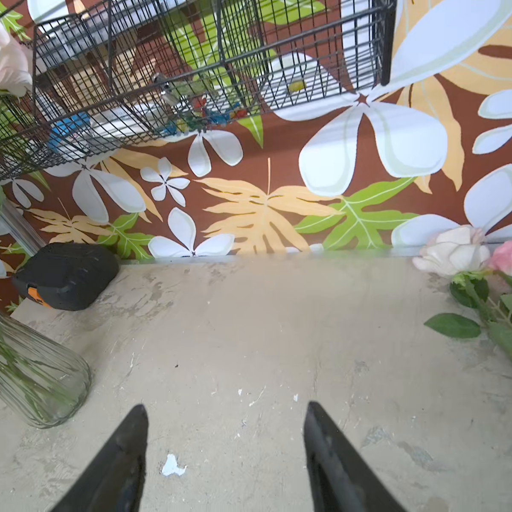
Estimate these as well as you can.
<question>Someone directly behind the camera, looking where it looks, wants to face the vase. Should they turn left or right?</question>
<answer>left</answer>
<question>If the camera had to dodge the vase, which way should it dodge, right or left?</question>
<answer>right</answer>
